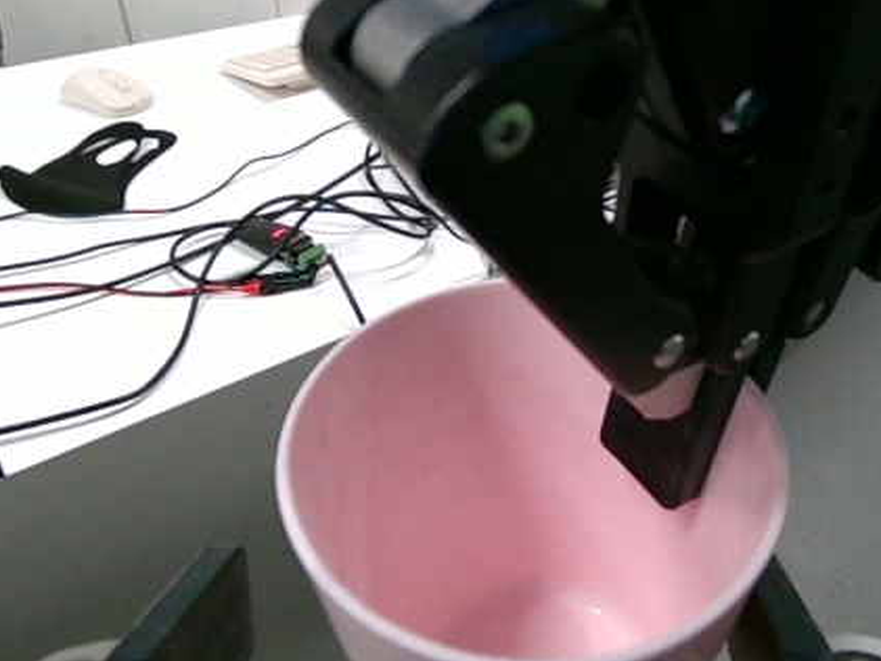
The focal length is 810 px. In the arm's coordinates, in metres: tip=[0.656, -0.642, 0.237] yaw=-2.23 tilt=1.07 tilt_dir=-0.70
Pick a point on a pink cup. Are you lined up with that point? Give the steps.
Pink cup: at (530, 616)
Where the gripper would land, going straight down: (489, 595)
Offset right in the image ≈ 0.010 m
Offset up in the image ≈ 0.024 m (measured in the arm's xy plane; from this camera angle, the point appears below the landing spot)
Image right, in the arm's axes = (cos(yaw), sin(yaw)) = (cos(-2.23), sin(-2.23)) = (-0.612, -0.790)
Image up, in the arm's axes = (-sin(yaw), cos(yaw)) = (0.790, -0.612)
Move = offset right * image right + offset up * image up = 0.010 * (-0.612, -0.790) + 0.024 * (0.790, -0.612) = (0.013, -0.023) m
Goal = tip + move = (0.656, -0.642) + (0.013, -0.023) = (0.669, -0.665) m
Distance to move = sqrt(0.013^2 + (-0.023)^2) = 0.026 m
Lined up (within 0.02 m)? 0.026 >= 0.02, so no
